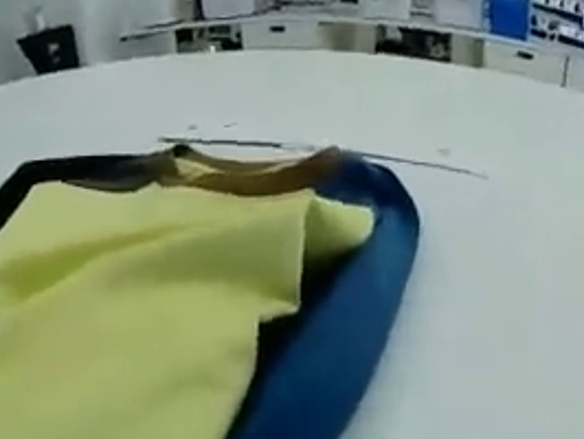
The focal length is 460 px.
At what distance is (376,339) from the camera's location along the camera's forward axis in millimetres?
167

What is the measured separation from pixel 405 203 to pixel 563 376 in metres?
0.128

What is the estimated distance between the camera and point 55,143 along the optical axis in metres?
0.481

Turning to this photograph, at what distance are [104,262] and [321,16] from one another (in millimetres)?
2231

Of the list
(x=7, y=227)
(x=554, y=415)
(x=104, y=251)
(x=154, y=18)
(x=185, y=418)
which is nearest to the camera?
(x=185, y=418)

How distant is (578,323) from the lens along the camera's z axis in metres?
0.191

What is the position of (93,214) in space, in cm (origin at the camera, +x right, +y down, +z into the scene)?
(-11.1, -0.7, 24.6)

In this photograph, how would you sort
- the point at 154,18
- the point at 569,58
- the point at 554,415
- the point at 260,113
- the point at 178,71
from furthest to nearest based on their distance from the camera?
the point at 154,18 > the point at 569,58 > the point at 178,71 > the point at 260,113 > the point at 554,415

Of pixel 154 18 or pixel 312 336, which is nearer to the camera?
pixel 312 336

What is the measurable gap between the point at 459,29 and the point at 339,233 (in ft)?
6.991

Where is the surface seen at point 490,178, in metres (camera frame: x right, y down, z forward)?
(0.154, -0.038, 0.339)

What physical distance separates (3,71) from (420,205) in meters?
3.217

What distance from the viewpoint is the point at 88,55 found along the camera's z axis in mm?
2458

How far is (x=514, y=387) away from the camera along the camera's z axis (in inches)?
6.24

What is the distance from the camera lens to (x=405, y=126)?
0.450 meters

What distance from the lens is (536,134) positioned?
1.521 ft

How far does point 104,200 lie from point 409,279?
185 mm

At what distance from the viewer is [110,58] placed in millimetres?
2606

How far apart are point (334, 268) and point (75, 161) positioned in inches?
9.22

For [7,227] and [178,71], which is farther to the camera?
[178,71]

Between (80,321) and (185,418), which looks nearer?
(185,418)

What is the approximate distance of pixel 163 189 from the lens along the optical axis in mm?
308

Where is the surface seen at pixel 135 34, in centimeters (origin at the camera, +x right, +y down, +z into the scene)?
(-85.3, -113.4, 245.9)
